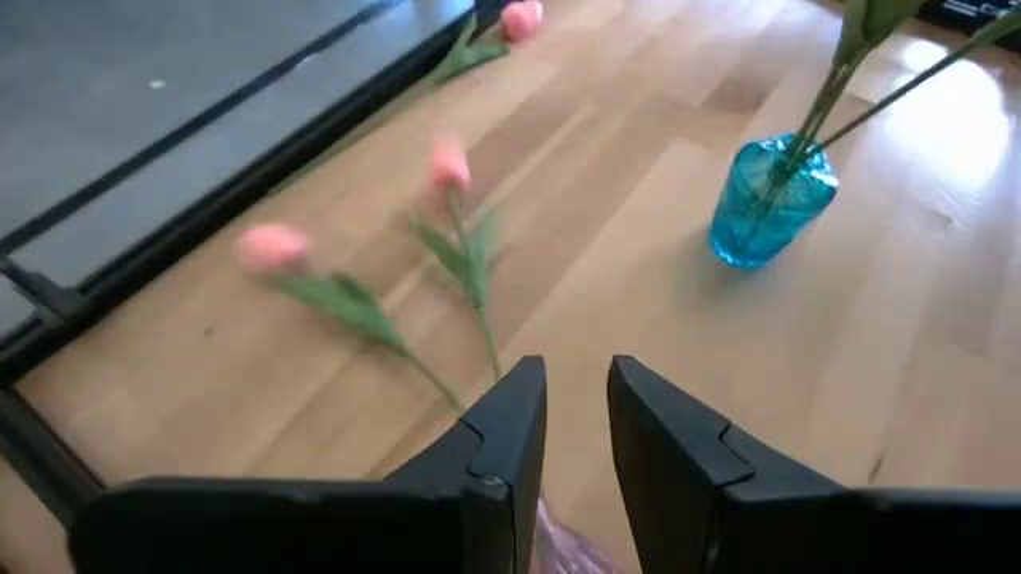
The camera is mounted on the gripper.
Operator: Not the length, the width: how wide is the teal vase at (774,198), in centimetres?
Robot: My estimate is 9.1 centimetres.
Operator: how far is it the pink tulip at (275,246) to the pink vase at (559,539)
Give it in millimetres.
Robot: Roughly 307 millimetres in a straight line.
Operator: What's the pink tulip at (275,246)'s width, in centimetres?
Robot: Best guess: 5.8 centimetres.
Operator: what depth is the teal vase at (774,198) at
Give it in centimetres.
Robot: Depth: 34.8 centimetres.
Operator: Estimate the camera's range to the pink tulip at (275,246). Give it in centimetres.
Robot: About 41.5 centimetres from the camera.
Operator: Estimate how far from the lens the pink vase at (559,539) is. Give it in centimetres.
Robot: 31.3 centimetres from the camera.
